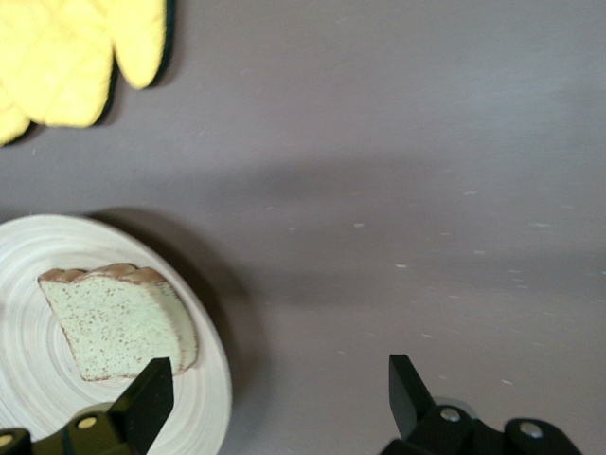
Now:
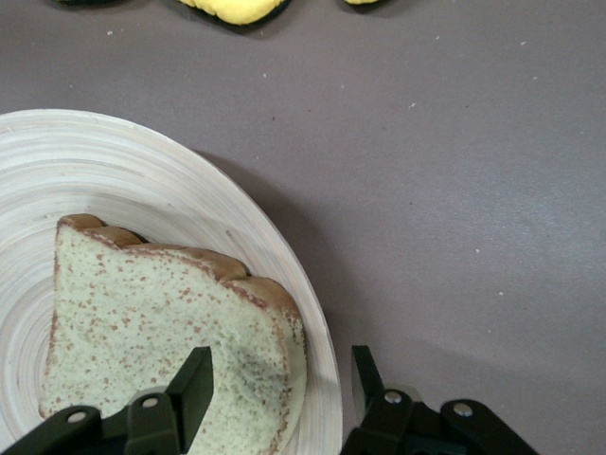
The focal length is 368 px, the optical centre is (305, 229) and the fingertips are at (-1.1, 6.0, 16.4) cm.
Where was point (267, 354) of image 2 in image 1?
[153, 306]
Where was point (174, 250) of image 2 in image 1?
[95, 272]
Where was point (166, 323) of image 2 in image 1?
[109, 310]
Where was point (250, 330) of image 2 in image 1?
[141, 297]
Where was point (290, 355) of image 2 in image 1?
[163, 302]
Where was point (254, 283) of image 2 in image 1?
[135, 274]
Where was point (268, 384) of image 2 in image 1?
[161, 323]
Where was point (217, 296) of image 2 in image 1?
[120, 287]
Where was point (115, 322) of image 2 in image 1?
[89, 320]
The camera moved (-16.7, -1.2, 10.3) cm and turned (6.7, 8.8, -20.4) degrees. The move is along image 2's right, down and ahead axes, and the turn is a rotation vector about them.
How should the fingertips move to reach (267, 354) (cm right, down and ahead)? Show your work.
Same point in image 1: (153, 306)
Lens distortion: small
Corrected for the turn = (153, 306) rotated by (-6.7, -8.8, 20.4) degrees = (50, 284)
Shift in x = 50 - 267 = -217 px
Pixels from centre = 50 - 305 = -255 px
Depth = (focal length * move right - pixels from centre * move ahead) / shift = (368 * (-16.7) - (-255) * 10.3) / (-217) = (-6145.6 - (-2626.5)) / (-217) = -3519.1 / (-217) = 16.2 cm
Right of the camera = (x - centre x) * depth / focal length = (267 - 305) * 16.2 / 368 = -1.7 cm
Down from the camera = (y - centre y) * depth / focal length = (354 - 229) * 16.2 / 368 = 5.5 cm
From the fingertips = (right, down, depth) - fingertips = (-1.7, 5.5, 16.2) - (-1.1, 6.0, 16.4) = (-0.6, -0.5, -0.2) cm
Between the fingers? yes
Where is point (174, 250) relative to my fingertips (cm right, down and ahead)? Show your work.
Same point in image 1: (95, 272)
Lens distortion: small
Corrected for the turn = (95, 272) rotated by (-6.7, -8.8, 20.4) degrees = (1, 226)
Shift in x = 1 - 174 = -173 px
Pixels from centre = 1 - 305 = -304 px
Depth = (focal length * move right - pixels from centre * move ahead) / shift = (368 * (-16.7) - (-304) * 10.3) / (-173) = (-6145.6 - (-3131.2)) / (-173) = -3014.4 / (-173) = 17.4 cm
Right of the camera = (x - centre x) * depth / focal length = (174 - 305) * 17.4 / 368 = -6.2 cm
Down from the camera = (y - centre y) * depth / focal length = (250 - 229) * 17.4 / 368 = 1.0 cm
From the fingertips = (right, down, depth) - fingertips = (-6.2, 1.0, 17.4) - (-1.1, 6.0, 16.4) = (-5.1, -5.0, 1.0) cm
Between the fingers? no
